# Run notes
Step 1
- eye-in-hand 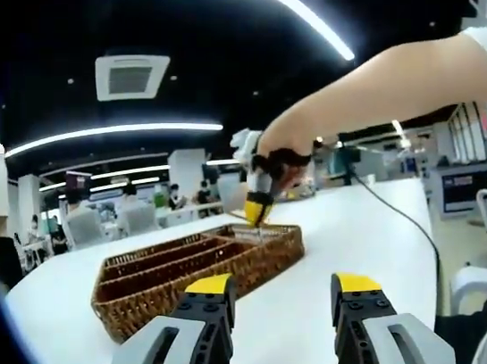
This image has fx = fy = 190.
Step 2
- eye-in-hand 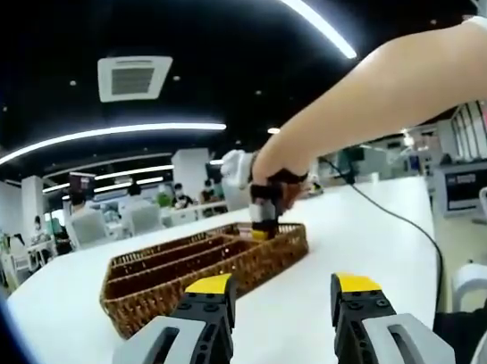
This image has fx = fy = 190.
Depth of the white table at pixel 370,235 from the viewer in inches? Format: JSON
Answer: {"result_in": 11.7}
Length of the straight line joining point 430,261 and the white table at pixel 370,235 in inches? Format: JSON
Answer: {"result_in": 6.6}
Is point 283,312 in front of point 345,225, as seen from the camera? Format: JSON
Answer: {"result": true}
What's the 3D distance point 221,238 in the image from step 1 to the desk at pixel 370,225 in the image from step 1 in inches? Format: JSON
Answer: {"result_in": 13.2}
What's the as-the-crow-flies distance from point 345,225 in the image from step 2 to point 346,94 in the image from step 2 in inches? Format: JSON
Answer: {"result_in": 13.5}
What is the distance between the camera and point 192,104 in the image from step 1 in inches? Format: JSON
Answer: {"result_in": 109.9}
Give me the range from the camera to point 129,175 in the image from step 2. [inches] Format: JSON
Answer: {"result_in": 155.1}
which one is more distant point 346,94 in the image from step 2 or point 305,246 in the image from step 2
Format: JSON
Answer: {"result": "point 305,246 in the image from step 2"}
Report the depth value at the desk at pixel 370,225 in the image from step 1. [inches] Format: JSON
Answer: {"result_in": 14.1}
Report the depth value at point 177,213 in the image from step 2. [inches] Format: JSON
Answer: {"result_in": 95.3}
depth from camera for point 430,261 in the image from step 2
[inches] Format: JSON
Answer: {"result_in": 5.2}
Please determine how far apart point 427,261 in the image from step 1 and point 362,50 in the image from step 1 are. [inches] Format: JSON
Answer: {"result_in": 113.0}
